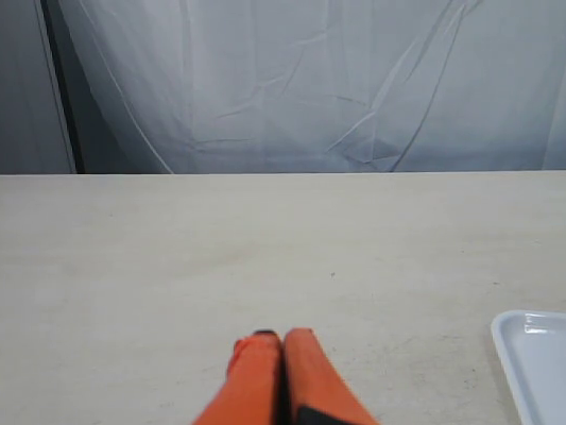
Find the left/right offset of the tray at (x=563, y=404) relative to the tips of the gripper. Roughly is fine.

right: 0.20 metres

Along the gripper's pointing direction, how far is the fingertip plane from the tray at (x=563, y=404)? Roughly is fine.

0.20 metres

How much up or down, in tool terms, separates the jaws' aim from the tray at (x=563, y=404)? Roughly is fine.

down: 0.17 metres

